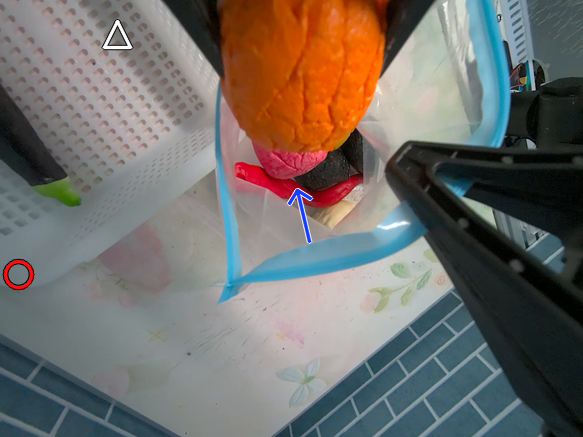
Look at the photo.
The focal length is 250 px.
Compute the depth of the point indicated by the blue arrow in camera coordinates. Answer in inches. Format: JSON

{"value_in": 11}

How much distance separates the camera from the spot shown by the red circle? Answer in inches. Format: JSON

{"value_in": 9}

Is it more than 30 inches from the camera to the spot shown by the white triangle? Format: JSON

{"value": false}

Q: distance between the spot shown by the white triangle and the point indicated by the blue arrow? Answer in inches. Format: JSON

{"value_in": 10}

